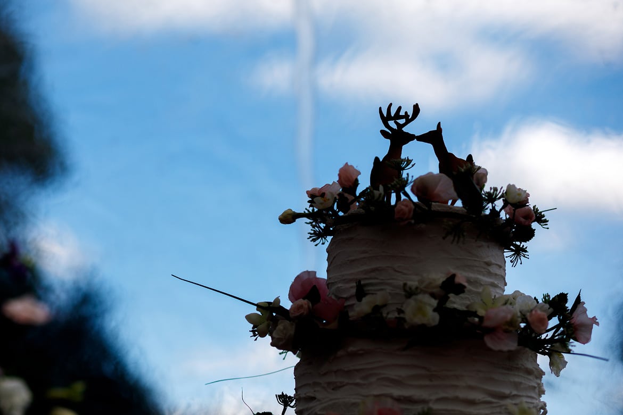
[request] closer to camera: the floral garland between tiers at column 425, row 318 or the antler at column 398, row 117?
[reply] floral garland between tiers
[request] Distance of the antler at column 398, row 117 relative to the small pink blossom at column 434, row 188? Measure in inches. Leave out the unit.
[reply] 4.6
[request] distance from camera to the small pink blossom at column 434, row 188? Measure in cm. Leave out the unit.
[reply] 76.4
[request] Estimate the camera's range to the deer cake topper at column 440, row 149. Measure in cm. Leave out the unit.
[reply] 84.0
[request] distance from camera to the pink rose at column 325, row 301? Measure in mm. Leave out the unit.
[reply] 789
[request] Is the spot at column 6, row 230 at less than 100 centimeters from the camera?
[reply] Yes
